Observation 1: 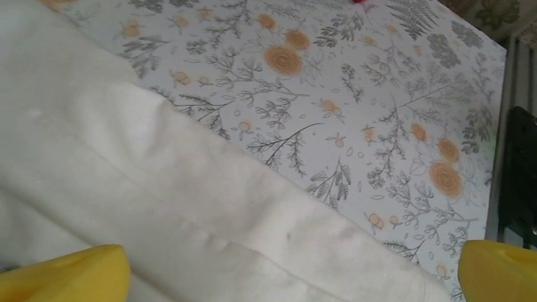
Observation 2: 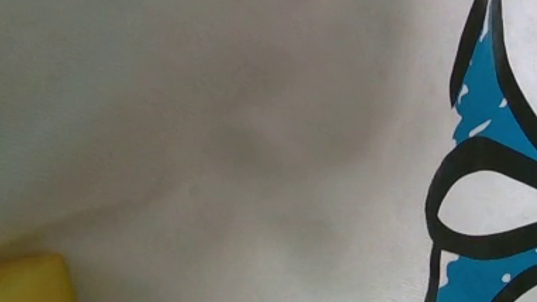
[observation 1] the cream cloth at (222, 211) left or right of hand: left
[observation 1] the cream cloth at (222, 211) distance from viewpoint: 0.237 m
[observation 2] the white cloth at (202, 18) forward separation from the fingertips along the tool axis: 0.035 m
